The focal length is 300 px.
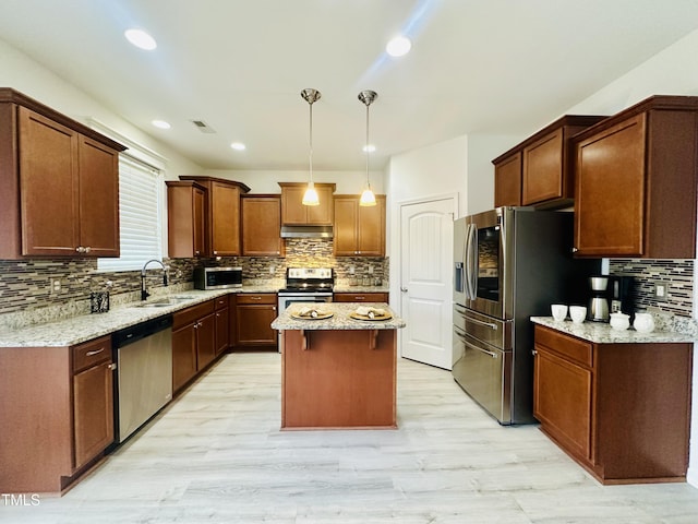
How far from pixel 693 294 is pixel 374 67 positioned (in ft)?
8.34

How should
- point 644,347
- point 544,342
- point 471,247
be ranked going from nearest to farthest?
point 644,347 < point 544,342 < point 471,247

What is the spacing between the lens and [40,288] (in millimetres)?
2143

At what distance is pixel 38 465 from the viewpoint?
1.73m

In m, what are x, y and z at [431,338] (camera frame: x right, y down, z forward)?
(1.04, 0.97, 3.76)

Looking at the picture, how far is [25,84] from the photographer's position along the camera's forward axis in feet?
6.79

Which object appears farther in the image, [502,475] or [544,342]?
[544,342]

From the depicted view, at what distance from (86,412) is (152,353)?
65cm

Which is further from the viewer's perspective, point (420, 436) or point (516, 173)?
point (516, 173)

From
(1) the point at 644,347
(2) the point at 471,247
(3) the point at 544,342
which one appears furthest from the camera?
(2) the point at 471,247

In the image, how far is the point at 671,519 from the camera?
5.24 ft

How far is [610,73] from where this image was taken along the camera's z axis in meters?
2.26

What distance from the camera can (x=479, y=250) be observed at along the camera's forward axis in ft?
8.87

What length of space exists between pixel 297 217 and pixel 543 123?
10.6 feet

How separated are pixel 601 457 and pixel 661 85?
2.49 meters

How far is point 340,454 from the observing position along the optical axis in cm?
210

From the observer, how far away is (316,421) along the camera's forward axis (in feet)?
7.92

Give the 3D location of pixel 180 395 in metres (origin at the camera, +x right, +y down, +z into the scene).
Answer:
(-1.69, 1.34, 2.98)

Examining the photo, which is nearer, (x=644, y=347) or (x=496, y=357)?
(x=644, y=347)

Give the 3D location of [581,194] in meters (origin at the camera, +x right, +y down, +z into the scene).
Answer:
(1.72, -0.49, 2.20)

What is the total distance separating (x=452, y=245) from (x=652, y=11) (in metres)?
2.29

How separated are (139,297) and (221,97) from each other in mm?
2250

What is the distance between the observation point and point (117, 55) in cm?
205
